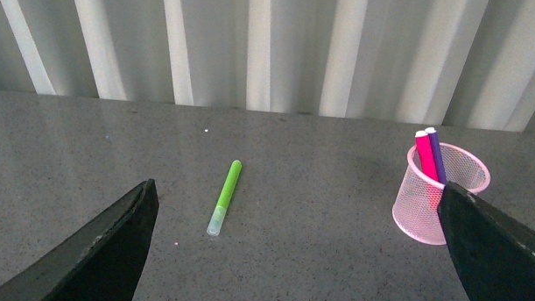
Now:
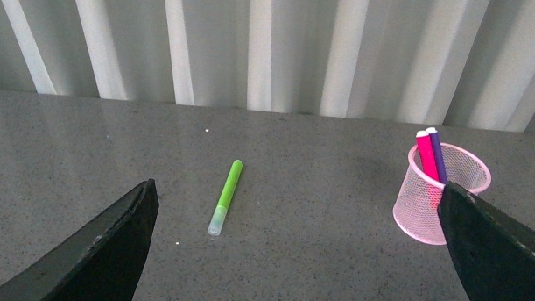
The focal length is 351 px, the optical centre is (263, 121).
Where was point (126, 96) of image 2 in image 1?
[125, 97]
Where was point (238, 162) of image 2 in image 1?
[237, 163]
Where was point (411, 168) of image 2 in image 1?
[410, 168]
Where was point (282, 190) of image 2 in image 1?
[281, 191]
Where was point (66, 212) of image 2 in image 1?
[65, 213]
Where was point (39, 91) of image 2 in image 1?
[38, 92]
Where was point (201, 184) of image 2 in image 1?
[200, 185]
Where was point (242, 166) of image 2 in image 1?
[242, 166]
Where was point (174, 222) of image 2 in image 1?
[173, 222]
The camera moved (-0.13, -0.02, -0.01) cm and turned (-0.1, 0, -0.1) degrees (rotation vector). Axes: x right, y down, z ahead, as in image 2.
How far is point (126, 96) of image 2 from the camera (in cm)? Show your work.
Match in image 1: (125, 97)
Lens distortion: small
With the camera's turn undone = (125, 97) rotated by (0.1, 0, 0.1) degrees = (125, 96)
Parallax in x = 125 - 126 = -1 px, too small to triangulate
Depth ~ 70.7 cm
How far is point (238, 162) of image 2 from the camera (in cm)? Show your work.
Match in image 1: (237, 163)
Lens distortion: small
With the camera's turn undone = (237, 163) rotated by (0.1, 0, 0.1) degrees = (237, 162)
Parallax in x = 237 - 238 = -1 px, too small to triangulate
Depth ~ 52.9 cm
